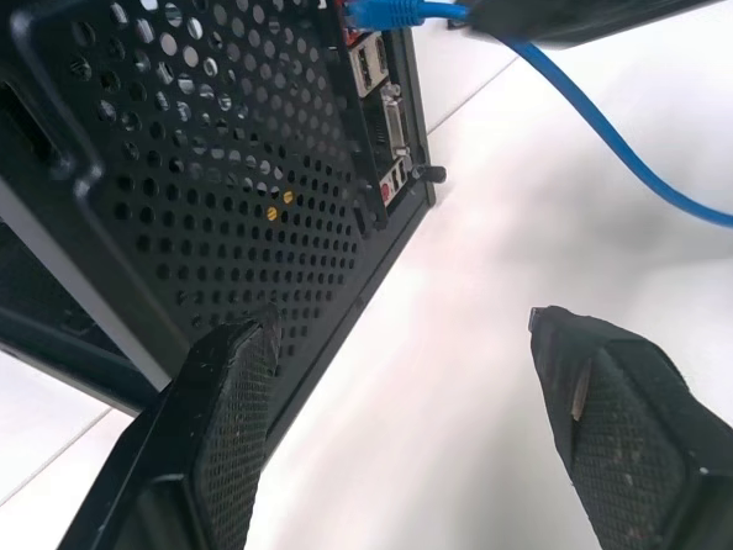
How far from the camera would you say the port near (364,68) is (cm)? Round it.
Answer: 21
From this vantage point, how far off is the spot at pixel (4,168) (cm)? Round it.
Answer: 10
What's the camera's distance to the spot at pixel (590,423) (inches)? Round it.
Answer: 3
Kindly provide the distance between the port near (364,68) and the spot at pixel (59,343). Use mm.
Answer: 207
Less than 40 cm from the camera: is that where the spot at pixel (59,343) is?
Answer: yep
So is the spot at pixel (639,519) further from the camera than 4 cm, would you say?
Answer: yep
